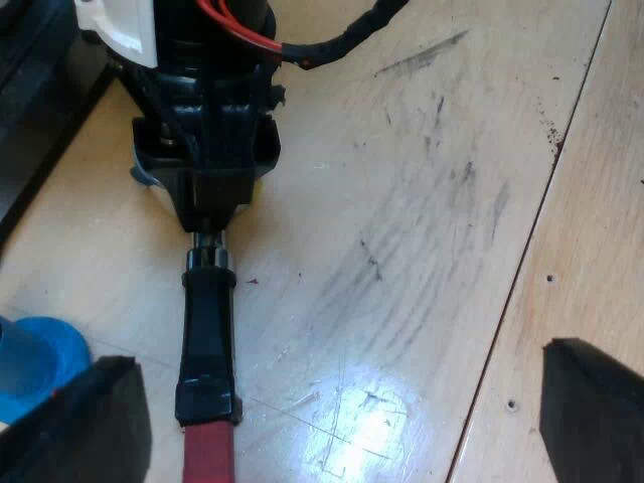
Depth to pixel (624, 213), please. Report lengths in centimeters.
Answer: About 33.8 cm.
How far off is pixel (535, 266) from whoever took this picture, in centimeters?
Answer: 32.4 cm or so.
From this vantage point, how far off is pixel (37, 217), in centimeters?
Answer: Estimated at 32.0 cm.
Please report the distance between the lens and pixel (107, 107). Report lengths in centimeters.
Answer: 34.7 cm, roughly.
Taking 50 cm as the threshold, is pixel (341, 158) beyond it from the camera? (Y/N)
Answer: N
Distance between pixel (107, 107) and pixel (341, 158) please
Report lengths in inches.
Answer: Approximately 5.3 in.
